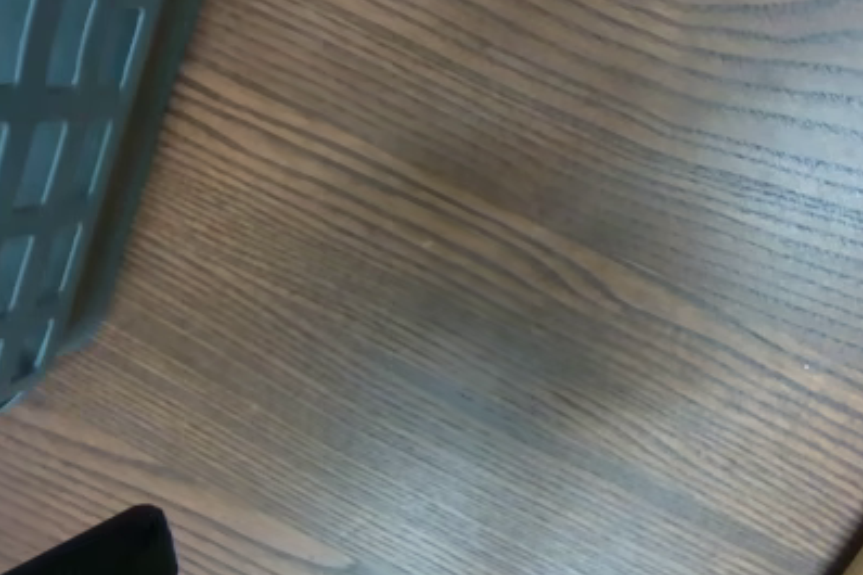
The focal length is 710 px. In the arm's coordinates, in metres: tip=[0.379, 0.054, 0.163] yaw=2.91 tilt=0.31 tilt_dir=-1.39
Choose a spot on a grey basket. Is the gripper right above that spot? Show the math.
Grey basket: at (7, 1)
Spot straight below the gripper: (591, 308)
Offset right in the picture ≈ -0.133 m
Offset up in the picture ≈ 0.088 m
Picture right, in the arm's axes = (cos(yaw), sin(yaw)) = (cos(2.91), sin(2.91)) = (-0.973, 0.230)
Picture up, in the arm's axes = (-sin(yaw), cos(yaw)) = (-0.230, -0.973)
Move = offset right × picture right + offset up × picture up = -0.133 × (-0.973, 0.230) + 0.088 × (-0.230, -0.973) = (0.109, -0.116) m
New position = tip + move = (0.379, 0.054) + (0.109, -0.116) = (0.488, -0.062) m
Distance to move = √(0.109² + (-0.116)²) = 0.159 m
Lined up (within 0.02 m)? 0.159 ≥ 0.02, so no
